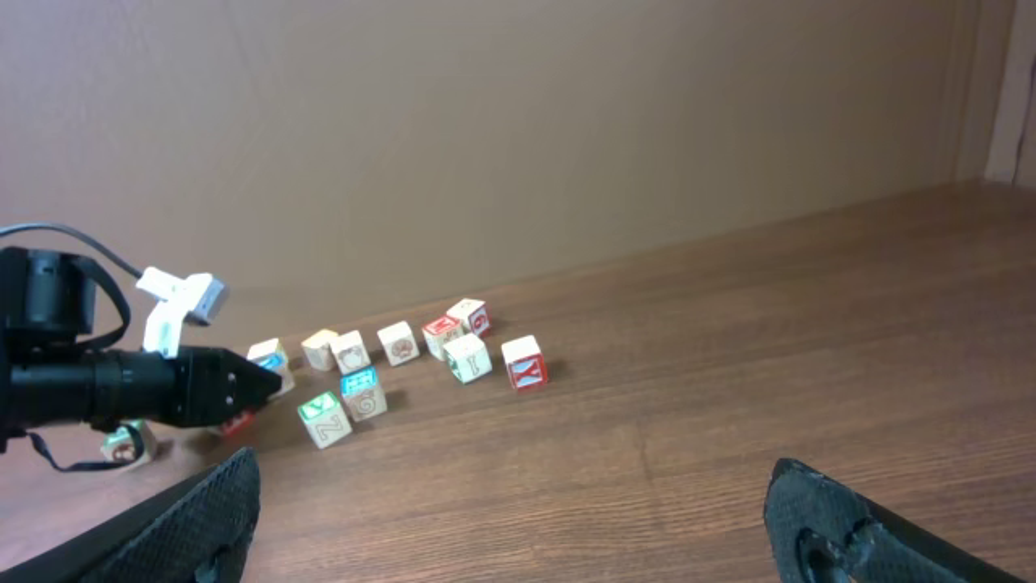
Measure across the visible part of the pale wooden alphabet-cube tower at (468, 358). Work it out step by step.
Real span ≈ 3.7 cm
Edge pixels: (459, 339), (477, 377)
Apparent span = √((477 − 459)² + (377 − 339)²) = 42 px
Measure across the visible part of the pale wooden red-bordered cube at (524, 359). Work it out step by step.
Real span ≈ 4.3 cm
Edge pixels: (518, 338), (532, 388)
Apparent span = √((532 − 518)² + (388 − 338)²) = 52 px
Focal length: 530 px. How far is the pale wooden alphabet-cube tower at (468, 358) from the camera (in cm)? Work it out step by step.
Distance = focal length × real span / apparent span = 530 × 3.7 / 42 = 46.7 cm
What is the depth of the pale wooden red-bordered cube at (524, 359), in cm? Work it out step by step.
Distance = focal length × real span / apparent span = 530 × 4.3 / 52 = 43.8 cm
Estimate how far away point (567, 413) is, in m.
0.398
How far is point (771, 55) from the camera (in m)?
0.548
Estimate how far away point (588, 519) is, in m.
0.308
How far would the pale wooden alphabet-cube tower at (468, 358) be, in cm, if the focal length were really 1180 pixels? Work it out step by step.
Distance = focal length × real span / apparent span = 1180 × 3.7 / 42 = 104.0 cm
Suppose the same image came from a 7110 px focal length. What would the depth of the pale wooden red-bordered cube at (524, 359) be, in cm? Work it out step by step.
Distance = focal length × real span / apparent span = 7110 × 4.3 / 52 = 587.9 cm
